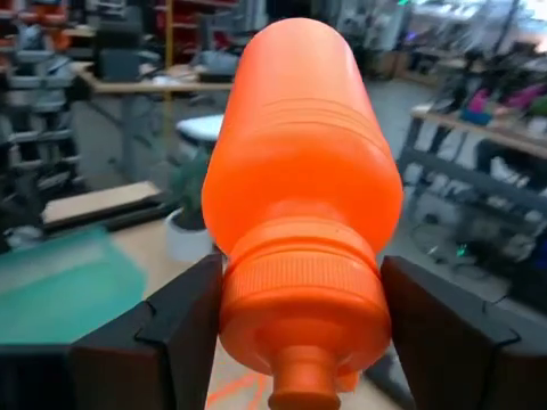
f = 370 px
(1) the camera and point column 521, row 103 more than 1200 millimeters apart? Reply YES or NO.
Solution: YES
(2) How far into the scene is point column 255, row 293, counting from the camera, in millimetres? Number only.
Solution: 84
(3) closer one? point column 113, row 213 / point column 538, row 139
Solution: point column 113, row 213
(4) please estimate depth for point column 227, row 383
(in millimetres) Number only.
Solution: 513
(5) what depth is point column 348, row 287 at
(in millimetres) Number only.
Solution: 84
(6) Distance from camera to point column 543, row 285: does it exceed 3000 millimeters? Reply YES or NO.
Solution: NO
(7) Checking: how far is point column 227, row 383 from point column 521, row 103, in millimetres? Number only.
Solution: 2570
